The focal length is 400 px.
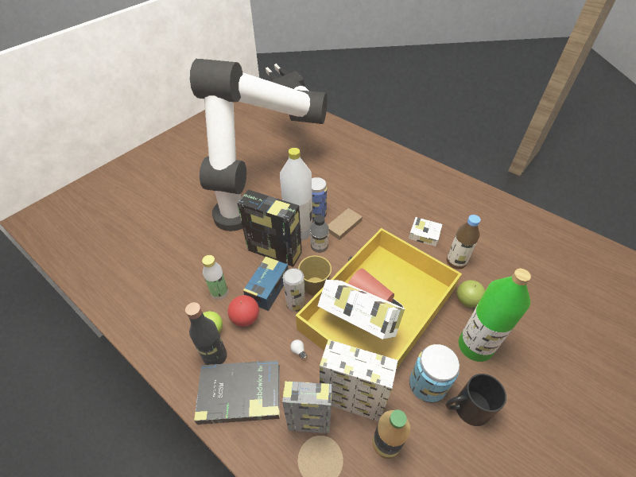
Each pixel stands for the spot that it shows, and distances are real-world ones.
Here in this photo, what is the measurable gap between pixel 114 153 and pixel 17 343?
1126mm

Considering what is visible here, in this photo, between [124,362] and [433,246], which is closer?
[433,246]

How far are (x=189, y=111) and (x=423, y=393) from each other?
1415mm

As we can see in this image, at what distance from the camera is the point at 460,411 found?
895mm

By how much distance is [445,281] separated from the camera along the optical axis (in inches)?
44.45

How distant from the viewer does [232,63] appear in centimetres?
100.6

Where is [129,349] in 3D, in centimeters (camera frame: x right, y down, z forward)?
(-47.9, 28.3, 101.9)

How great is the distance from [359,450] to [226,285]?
0.536 meters

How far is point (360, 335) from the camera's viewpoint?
40.87 inches

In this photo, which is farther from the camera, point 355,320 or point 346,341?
point 346,341

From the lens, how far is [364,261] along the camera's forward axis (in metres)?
1.194

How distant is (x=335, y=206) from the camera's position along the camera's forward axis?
1.350 metres

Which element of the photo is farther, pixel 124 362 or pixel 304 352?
pixel 124 362

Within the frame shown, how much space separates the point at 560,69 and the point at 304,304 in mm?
2018

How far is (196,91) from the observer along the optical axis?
1027 mm

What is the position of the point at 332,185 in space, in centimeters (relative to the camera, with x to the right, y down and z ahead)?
(5.2, -18.8, 141.7)

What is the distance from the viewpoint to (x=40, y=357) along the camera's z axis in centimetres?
185.5
